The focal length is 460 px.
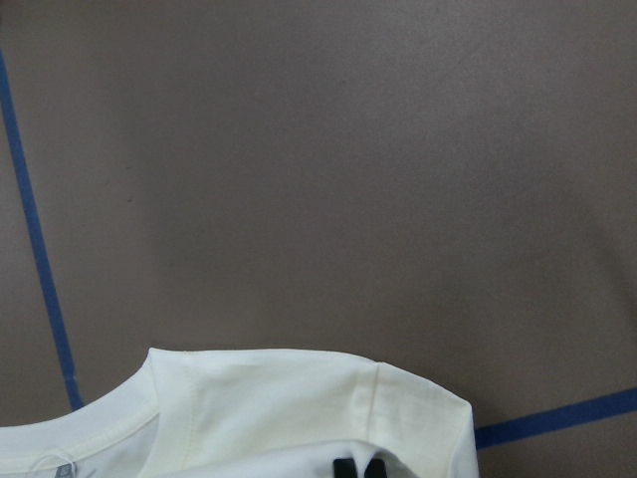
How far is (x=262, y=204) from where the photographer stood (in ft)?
0.880

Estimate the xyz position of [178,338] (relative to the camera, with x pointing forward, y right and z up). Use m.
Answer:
(0.274, -0.084, -0.060)

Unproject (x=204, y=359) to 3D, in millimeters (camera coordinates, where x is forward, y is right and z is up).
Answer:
(267, -67, -71)

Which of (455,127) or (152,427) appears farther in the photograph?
(152,427)

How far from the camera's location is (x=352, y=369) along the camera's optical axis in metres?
0.244

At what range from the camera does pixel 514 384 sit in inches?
8.94

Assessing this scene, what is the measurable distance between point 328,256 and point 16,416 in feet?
0.765

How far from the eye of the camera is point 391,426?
235 mm

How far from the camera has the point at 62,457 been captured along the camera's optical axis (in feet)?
0.934

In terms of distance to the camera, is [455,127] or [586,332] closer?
[586,332]

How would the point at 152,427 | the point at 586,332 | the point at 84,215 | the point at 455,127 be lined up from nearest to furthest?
the point at 586,332 → the point at 455,127 → the point at 152,427 → the point at 84,215

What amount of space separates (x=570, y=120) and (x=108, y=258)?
0.903 feet

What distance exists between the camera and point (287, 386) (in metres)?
0.253

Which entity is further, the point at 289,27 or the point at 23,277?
the point at 23,277

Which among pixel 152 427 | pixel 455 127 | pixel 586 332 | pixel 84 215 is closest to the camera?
pixel 586 332

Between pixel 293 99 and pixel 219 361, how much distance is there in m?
0.158

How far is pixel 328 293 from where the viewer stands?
0.834 feet

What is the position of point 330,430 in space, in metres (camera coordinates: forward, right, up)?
(0.245, 0.006, -0.103)

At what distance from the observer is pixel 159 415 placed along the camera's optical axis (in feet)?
0.891

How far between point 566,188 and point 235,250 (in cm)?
18.0

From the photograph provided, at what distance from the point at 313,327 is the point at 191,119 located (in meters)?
0.146

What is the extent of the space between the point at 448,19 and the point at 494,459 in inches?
9.04

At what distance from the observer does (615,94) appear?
0.226 m
